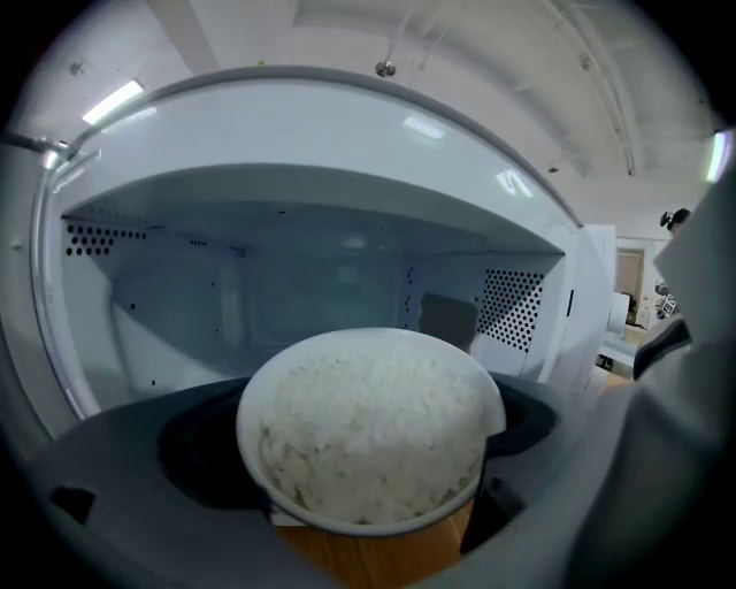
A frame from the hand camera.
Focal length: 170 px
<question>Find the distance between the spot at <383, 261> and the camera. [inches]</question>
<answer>Its depth is about 12.2 in.</answer>
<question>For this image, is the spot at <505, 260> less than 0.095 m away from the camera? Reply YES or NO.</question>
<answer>NO</answer>
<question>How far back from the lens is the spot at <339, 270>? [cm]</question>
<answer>29.0 cm.</answer>
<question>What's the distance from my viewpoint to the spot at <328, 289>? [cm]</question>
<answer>29.2 cm or so.</answer>
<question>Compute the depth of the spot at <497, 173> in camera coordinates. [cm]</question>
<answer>Estimated at 4.8 cm.</answer>
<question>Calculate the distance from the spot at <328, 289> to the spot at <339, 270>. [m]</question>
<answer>It's about 0.037 m.</answer>
